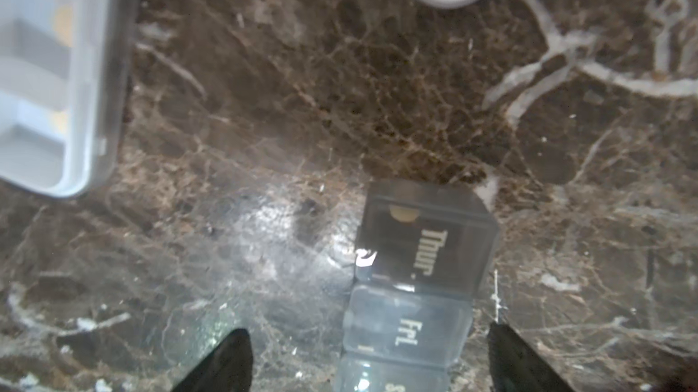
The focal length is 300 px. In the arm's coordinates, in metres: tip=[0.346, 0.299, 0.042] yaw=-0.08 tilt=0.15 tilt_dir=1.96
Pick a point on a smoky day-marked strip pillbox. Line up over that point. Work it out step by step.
Smoky day-marked strip pillbox: pixel (412, 300)
Where the gripper would land: (373, 329)
Error right in the picture: about 0.012 m
Error up in the picture: about 0.012 m
Picture right, in the arm's axes = (cos(yaw), sin(yaw)) = (cos(-0.08), sin(-0.08)) = (0.997, -0.080)
Picture up, in the arm's axes = (-sin(yaw), cos(yaw)) = (0.080, 0.997)
Move = error right * picture right + error up * picture up = 0.012 * (0.997, -0.080) + 0.012 * (0.080, 0.997) = (0.013, 0.011) m
Goal = tip + move = (0.346, 0.299) + (0.013, 0.011) = (0.359, 0.310) m
Length of the move = sqrt(0.013^2 + 0.011^2) = 0.017 m
Lined up before moving (within 0.02 m)? 0.017 < 0.02, so yes
